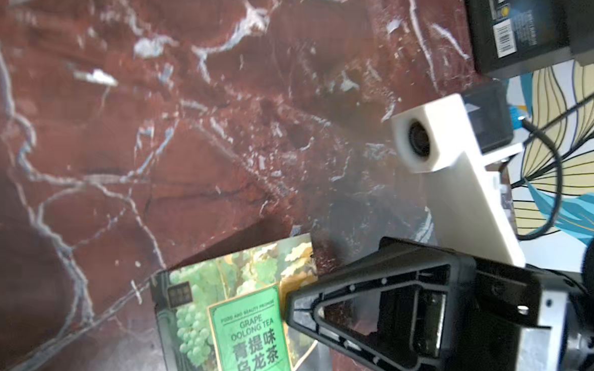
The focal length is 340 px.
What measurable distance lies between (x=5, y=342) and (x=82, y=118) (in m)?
0.075

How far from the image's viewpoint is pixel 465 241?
190 millimetres

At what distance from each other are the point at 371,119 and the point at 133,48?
0.635ft

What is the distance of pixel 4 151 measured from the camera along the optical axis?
10.1 cm

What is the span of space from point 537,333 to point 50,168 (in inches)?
7.63

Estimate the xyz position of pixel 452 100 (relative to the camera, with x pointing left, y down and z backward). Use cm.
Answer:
(-7.3, -3.7, -17.2)

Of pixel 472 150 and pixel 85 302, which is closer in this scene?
pixel 85 302

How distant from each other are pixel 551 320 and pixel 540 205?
23.76 inches

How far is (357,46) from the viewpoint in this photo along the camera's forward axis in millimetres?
283

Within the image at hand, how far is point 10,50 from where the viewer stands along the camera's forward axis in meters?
0.107

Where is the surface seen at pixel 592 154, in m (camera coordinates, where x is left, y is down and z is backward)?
(-0.470, -0.043, -0.600)

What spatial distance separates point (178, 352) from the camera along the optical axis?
0.132 m

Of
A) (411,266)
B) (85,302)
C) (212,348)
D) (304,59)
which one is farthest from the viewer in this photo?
(304,59)

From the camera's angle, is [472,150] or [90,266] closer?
[90,266]

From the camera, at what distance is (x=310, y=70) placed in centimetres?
23.2

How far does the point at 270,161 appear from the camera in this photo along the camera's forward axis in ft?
0.629

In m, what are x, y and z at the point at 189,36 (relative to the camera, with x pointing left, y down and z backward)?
(0.052, -0.066, -0.163)

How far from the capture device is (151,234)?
13.3 centimetres

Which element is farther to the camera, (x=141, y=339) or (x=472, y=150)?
(x=472, y=150)

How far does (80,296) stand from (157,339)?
3.4 cm

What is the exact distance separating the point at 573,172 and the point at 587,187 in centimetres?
2.9

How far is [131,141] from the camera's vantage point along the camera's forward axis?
5.23 inches

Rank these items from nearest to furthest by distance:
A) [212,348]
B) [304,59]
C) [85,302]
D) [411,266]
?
[85,302], [212,348], [411,266], [304,59]
